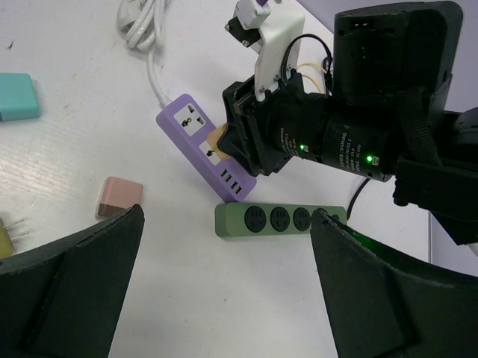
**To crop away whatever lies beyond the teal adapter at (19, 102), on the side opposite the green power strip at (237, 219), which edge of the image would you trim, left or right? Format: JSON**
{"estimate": "left"}

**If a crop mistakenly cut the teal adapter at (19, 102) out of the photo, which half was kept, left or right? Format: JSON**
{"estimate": "right"}

